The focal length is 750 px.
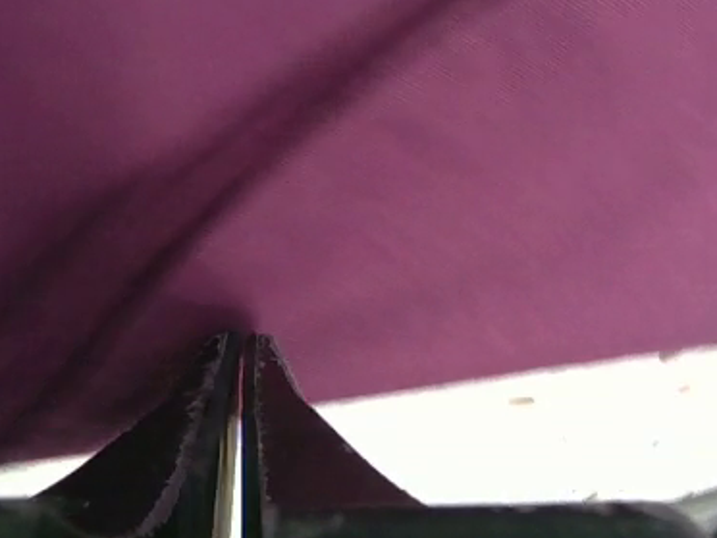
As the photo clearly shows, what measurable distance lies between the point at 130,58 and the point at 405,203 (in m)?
0.066

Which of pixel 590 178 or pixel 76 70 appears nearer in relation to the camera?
pixel 76 70

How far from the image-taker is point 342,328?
16.8 centimetres

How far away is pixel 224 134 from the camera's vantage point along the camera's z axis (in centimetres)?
13.0

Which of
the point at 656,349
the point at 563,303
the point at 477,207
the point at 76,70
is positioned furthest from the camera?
the point at 656,349

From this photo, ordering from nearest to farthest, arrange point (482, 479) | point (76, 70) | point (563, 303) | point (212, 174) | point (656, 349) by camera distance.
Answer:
point (76, 70) < point (212, 174) < point (563, 303) < point (656, 349) < point (482, 479)

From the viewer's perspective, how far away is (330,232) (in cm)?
15.2

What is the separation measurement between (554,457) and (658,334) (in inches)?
4.88

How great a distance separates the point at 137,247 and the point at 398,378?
77 mm

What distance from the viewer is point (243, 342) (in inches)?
5.94

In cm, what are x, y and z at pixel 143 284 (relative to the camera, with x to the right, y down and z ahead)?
(-4.1, 0.3, 14.0)

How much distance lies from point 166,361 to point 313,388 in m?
0.038

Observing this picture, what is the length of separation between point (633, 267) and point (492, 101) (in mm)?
69

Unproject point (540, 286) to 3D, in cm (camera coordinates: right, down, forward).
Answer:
(4.4, 0.4, 18.7)

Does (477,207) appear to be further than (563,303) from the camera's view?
No

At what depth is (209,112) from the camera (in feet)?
0.413

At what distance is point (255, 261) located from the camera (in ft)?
0.484

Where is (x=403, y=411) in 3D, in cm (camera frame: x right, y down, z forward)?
(1.3, 4.4, 23.8)

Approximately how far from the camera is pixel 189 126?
0.413 feet

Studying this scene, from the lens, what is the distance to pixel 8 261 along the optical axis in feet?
0.422

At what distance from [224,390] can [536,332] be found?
0.346 ft

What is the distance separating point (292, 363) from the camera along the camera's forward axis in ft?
0.549

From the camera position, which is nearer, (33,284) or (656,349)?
(33,284)
